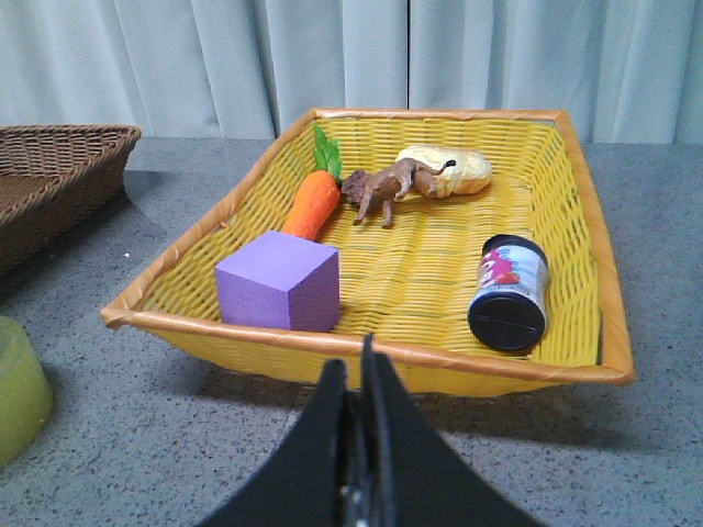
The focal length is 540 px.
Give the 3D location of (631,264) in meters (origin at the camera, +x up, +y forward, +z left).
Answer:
(-0.011, 0.457, -0.237)

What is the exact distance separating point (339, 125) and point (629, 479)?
44.0 cm

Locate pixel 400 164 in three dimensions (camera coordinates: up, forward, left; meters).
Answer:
(0.082, 0.511, -0.049)

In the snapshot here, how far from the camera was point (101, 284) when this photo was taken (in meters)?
0.474

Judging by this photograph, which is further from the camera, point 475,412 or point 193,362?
point 193,362

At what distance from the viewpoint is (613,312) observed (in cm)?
29.9

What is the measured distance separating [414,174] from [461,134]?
11.6 cm

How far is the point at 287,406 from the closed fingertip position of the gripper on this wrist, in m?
0.237

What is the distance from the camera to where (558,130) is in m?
0.533

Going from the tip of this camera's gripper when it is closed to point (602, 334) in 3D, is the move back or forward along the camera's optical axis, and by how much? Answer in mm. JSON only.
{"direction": "forward", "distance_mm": 172}

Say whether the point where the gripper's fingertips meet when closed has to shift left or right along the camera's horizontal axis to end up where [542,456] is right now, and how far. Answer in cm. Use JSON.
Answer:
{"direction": "right", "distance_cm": 10.3}

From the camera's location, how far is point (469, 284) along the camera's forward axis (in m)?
0.427

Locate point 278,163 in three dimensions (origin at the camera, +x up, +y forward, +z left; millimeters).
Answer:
(87, 534, 69)

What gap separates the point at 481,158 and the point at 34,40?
68.4cm

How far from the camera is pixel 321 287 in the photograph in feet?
1.171

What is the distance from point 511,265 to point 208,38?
1.801 feet

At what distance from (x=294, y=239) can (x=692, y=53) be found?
0.562 meters

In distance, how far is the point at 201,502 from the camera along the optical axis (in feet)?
0.940

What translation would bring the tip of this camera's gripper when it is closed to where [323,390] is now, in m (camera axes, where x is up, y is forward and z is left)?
(0.007, -0.020, 0.007)

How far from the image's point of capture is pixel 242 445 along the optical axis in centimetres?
31.6

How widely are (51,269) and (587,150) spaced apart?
61.7 centimetres

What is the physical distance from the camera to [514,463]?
295mm

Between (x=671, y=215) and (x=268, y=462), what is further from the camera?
(x=671, y=215)

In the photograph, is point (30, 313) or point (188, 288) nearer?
point (188, 288)

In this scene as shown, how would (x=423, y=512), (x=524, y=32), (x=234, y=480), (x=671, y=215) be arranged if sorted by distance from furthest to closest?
1. (x=524, y=32)
2. (x=671, y=215)
3. (x=234, y=480)
4. (x=423, y=512)

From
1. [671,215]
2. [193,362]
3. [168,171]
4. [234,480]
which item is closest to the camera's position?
[234,480]

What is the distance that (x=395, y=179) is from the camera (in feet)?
1.648
